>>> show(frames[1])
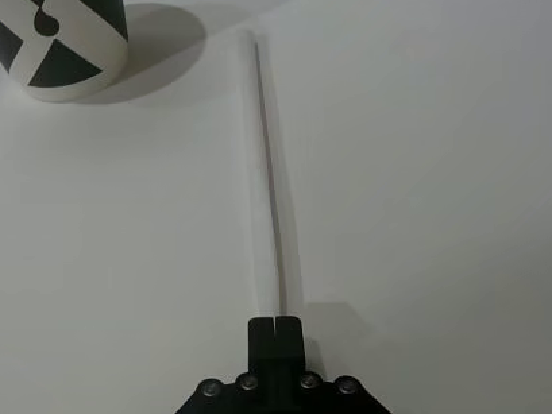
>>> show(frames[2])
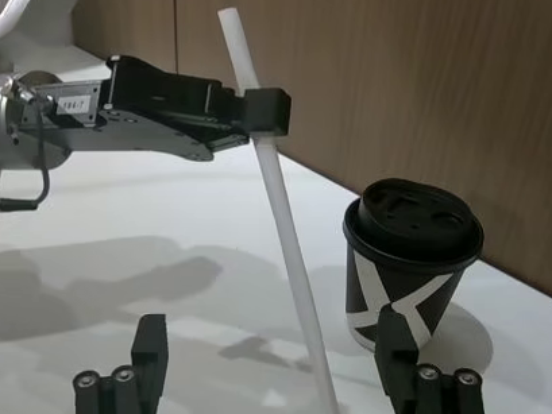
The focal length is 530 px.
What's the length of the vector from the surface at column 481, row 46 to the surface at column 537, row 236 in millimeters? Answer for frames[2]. around 163 mm
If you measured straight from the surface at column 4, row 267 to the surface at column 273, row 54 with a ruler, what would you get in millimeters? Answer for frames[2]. around 370 mm
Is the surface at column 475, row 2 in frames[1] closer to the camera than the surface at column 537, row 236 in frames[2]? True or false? true
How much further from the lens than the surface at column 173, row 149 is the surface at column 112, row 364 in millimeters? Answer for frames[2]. around 79 mm
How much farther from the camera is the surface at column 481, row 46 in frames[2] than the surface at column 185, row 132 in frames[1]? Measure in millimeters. 186 mm
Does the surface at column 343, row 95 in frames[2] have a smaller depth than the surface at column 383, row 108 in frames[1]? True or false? false
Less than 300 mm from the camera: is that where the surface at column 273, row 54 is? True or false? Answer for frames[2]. false
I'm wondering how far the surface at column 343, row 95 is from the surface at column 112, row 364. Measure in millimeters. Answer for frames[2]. around 352 mm
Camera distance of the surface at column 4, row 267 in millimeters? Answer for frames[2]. around 446 mm
